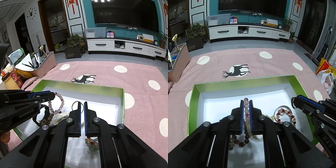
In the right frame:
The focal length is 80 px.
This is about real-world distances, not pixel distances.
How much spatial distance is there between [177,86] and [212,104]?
18.3 cm

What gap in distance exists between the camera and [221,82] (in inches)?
6.55

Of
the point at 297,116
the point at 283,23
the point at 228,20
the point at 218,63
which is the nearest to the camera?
the point at 297,116

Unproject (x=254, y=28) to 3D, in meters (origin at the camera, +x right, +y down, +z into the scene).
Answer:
(0.080, -1.186, 1.402)

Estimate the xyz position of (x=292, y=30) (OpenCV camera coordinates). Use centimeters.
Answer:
(131.1, -165.5, 185.2)

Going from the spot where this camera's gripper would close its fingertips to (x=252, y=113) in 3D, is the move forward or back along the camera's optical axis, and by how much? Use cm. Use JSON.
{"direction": "back", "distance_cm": 4.1}

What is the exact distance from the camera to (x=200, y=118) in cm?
15.0

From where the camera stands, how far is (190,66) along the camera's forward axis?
0.28 metres

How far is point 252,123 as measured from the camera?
75 millimetres

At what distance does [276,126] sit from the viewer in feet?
0.23

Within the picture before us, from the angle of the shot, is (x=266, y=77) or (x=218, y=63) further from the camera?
(x=218, y=63)

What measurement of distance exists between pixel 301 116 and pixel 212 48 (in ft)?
5.16

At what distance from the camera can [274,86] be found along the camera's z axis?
0.750 feet

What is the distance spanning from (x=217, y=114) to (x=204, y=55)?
31.9 cm

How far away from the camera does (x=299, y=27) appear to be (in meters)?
1.79

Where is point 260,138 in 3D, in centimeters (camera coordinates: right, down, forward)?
(2.1, 12.2, 14.9)

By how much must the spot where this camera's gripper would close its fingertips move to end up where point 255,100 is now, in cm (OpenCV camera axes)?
(2.0, 1.7, 9.5)

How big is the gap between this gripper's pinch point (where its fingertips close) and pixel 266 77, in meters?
0.09

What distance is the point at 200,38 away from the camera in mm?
1068

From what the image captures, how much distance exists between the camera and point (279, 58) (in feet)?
1.31

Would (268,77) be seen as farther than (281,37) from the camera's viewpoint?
No

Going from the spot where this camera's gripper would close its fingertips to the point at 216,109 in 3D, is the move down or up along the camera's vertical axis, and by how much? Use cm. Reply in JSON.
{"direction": "down", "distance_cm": 3.7}

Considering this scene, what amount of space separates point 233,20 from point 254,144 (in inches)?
72.45

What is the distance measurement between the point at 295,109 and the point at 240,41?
1716 mm

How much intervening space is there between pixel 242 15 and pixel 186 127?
2.07 meters

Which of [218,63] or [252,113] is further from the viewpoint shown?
[218,63]

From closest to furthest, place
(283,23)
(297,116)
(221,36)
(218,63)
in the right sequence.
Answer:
(297,116) → (218,63) → (221,36) → (283,23)
